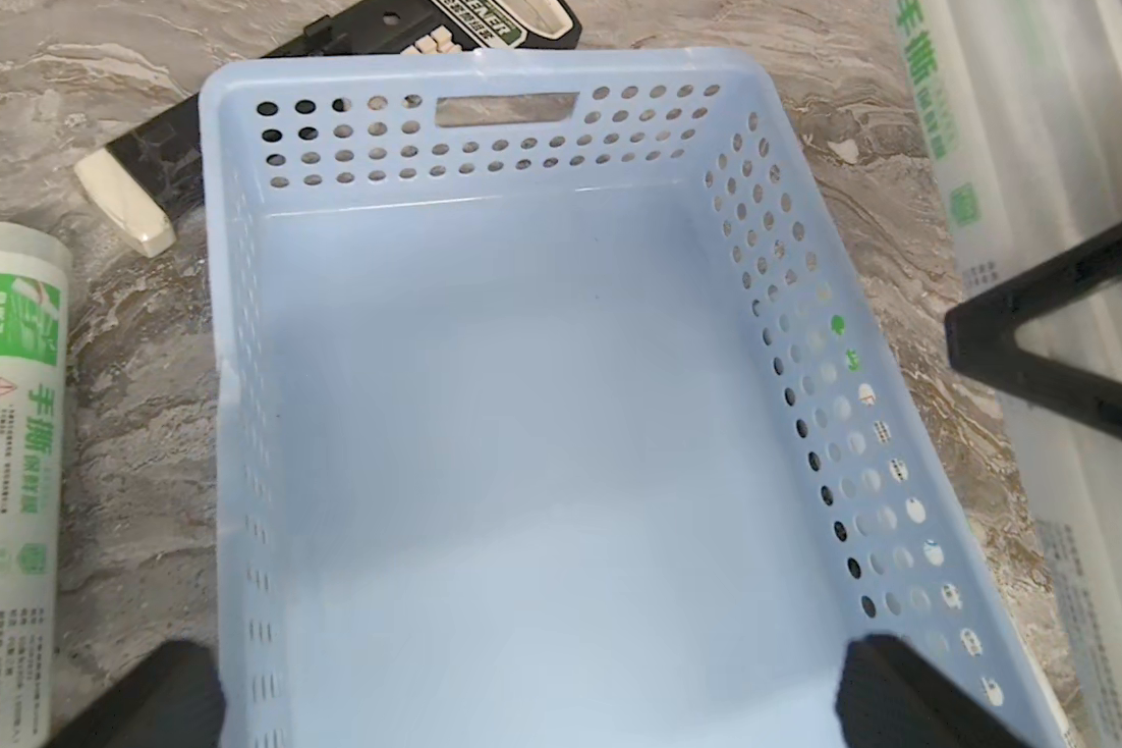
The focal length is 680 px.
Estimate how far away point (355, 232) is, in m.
0.333
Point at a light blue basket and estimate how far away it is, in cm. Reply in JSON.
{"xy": [583, 486], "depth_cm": 30.6}
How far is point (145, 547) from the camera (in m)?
0.260
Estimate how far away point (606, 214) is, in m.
0.370
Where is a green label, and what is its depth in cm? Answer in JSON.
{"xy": [7, 308], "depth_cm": 24.5}
